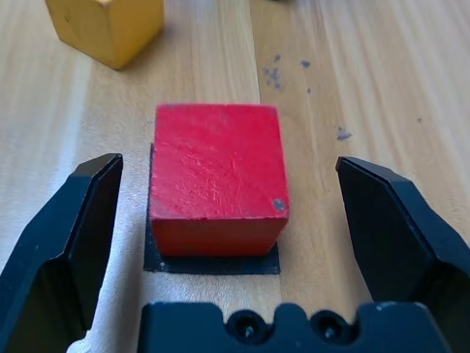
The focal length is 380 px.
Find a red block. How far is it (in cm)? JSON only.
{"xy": [218, 174], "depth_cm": 11.2}
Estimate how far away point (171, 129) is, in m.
0.12
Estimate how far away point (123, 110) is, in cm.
17.1
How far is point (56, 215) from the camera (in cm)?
8.5
